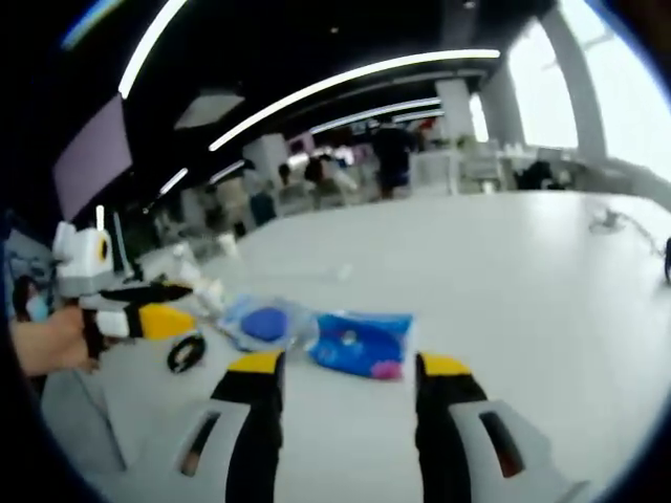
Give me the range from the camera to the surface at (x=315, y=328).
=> 0.31 metres
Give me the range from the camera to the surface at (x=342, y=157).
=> 3.34 metres
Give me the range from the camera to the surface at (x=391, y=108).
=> 4.52 metres
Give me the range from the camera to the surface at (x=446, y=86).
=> 3.82 metres
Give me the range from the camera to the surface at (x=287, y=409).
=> 0.21 metres
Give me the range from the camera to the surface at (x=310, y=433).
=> 0.18 metres
